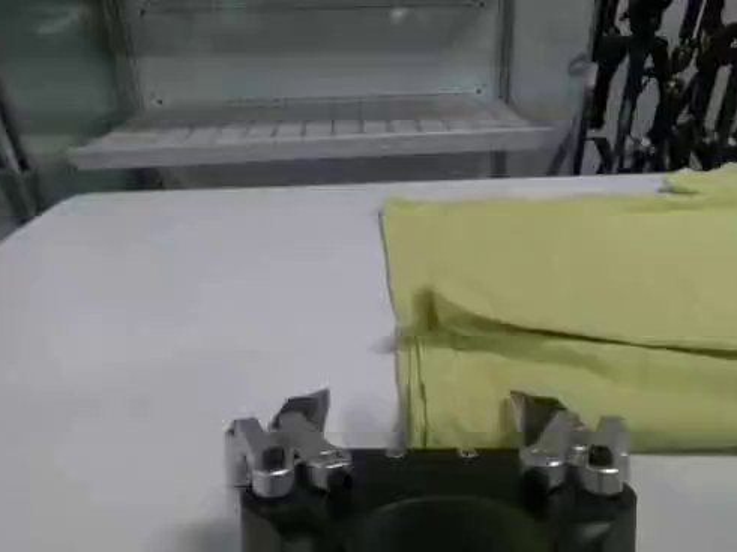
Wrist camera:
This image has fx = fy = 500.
**From this vantage point, how far off is the table at (135, 330)?**
The camera is 30.2 centimeters from the table at (135, 330).

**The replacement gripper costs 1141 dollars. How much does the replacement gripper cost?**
The replacement gripper costs 1141 dollars.

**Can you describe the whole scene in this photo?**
A gripper with two metallic fingers is at the bottom of the view, facing a white tabletop. A folded piece of cloth lies on the right side of the table. Behind it are a pale shelf and some dark equipment in the upper right corner.

**How far into the scene is the spot at pixel (665, 63), counting from the camera?**
Estimated at 95.0 centimeters.

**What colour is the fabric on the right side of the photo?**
The fabric is a yellow-green colour.

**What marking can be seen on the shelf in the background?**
The shelf has a row of short dark lines across its surface.

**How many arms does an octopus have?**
Eight arms

**The spot at pixel (619, 75) is how far from the camera?**
Roughly 107.4 centimeters.

